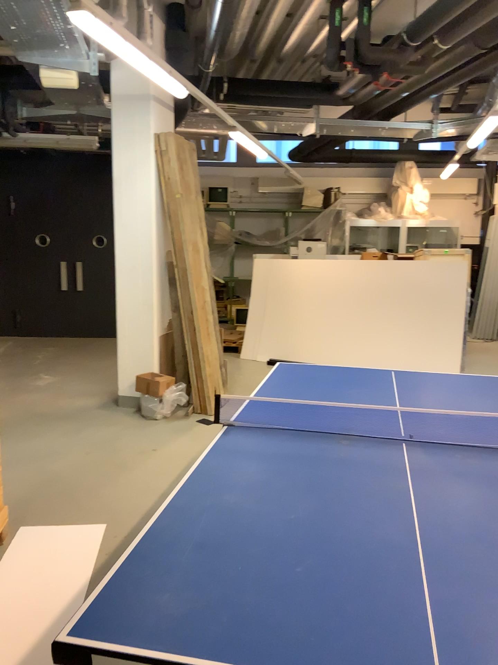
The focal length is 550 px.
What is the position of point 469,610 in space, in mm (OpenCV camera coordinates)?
(490, 630, 1224)

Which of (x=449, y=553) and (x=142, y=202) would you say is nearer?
(x=449, y=553)

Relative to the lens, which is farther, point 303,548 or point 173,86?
point 173,86

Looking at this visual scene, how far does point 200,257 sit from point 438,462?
324 cm

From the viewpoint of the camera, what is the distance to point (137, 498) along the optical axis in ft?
11.0

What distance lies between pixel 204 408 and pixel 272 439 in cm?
273

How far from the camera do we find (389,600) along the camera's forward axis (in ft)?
4.10

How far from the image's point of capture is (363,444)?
221 cm

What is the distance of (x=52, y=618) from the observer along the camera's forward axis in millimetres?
2232

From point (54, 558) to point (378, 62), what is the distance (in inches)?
158

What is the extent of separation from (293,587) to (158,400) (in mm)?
3727

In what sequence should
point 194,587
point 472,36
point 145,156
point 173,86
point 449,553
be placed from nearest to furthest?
point 194,587, point 449,553, point 472,36, point 173,86, point 145,156

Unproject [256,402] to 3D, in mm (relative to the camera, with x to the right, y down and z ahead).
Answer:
(42, 367, 2627)

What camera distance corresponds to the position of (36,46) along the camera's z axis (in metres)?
3.72

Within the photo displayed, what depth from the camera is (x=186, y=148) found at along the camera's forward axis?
4.94m

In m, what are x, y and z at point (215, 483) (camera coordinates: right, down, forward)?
(-0.11, 0.53, 1.85)

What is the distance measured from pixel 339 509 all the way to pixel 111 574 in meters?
0.69

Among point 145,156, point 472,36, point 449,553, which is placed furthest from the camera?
point 145,156

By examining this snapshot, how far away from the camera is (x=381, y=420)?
90.2 inches

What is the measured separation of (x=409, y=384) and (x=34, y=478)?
2.43 m

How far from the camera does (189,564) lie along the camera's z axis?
4.53 feet

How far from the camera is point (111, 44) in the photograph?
317 centimetres
